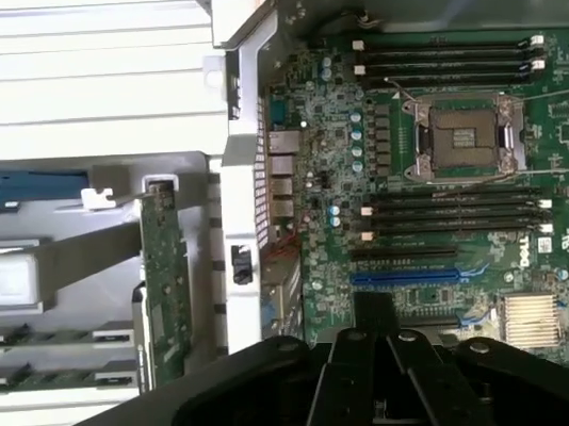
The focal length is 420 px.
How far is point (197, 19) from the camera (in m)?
0.378
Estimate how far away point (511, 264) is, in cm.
35.9
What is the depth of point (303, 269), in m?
0.360
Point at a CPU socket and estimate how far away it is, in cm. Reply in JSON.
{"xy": [467, 133], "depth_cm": 35.6}
